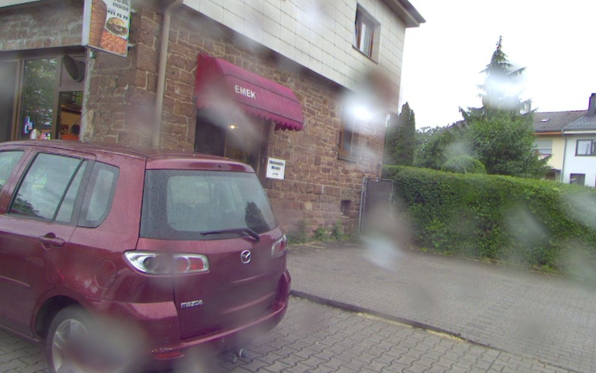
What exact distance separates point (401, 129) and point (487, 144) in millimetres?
21841

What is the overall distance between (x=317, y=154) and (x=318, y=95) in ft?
4.45

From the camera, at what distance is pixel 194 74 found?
8.65 meters

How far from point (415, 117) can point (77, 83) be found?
3364 cm

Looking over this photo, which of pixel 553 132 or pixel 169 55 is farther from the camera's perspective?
pixel 553 132

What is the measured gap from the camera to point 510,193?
1174cm

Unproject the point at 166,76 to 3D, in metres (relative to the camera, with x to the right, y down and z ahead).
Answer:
(-2.07, -1.68, 8.14)

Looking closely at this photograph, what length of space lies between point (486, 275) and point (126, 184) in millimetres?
8321

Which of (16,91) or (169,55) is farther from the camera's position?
(16,91)

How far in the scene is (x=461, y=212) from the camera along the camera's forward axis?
484 inches

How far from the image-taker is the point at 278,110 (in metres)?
9.43

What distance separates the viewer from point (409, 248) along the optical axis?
12807mm

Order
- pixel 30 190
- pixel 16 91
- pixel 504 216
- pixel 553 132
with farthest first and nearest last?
pixel 553 132 → pixel 504 216 → pixel 16 91 → pixel 30 190

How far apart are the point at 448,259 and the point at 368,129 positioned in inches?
177

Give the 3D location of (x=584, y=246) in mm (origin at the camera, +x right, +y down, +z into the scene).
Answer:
(6512, 1317, 10773)

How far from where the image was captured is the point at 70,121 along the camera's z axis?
40.1 ft

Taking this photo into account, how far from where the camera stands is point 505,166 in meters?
17.6

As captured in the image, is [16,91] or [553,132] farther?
[553,132]

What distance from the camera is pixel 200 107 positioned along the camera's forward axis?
8579mm

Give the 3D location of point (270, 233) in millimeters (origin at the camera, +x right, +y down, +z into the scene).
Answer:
(-194, 337, 3696)

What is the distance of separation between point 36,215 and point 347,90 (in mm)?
10162

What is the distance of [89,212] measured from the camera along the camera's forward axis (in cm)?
308

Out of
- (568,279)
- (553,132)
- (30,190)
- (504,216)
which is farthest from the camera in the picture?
(553,132)
